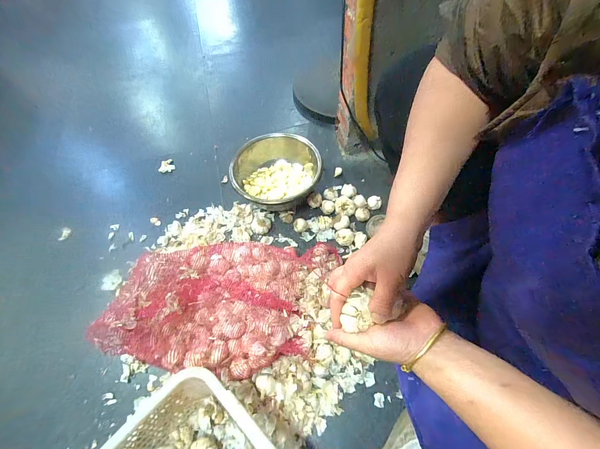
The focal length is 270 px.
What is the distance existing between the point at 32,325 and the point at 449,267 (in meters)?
0.99

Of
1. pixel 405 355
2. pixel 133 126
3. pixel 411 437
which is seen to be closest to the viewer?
pixel 405 355

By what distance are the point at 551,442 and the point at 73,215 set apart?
3.751 ft

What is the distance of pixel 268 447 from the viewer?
44.6cm

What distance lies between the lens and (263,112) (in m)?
1.32

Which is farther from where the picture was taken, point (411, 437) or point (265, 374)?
point (265, 374)

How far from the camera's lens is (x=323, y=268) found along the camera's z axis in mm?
686

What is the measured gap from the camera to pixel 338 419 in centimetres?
57.0

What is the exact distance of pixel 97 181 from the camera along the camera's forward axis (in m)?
0.98

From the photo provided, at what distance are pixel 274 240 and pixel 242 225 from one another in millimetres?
113

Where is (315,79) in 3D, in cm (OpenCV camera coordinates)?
(7.5, -72.0, 135.3)

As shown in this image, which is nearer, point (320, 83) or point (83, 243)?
point (83, 243)

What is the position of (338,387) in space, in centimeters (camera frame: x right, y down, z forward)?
(8.2, 35.0, 58.8)

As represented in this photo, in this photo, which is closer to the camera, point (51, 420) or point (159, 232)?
point (51, 420)

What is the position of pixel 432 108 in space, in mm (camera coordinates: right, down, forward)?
(146, -128, 303)

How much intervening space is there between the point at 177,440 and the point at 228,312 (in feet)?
0.83

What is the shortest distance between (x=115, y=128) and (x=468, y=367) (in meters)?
1.34

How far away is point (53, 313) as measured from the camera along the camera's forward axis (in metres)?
0.73

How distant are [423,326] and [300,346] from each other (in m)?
0.36

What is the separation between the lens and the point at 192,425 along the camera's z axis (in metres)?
0.56

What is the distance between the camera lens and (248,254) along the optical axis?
2.306 feet

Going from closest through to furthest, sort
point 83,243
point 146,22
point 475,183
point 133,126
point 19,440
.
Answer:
point 475,183 < point 19,440 < point 83,243 < point 133,126 < point 146,22

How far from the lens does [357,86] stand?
0.72 metres
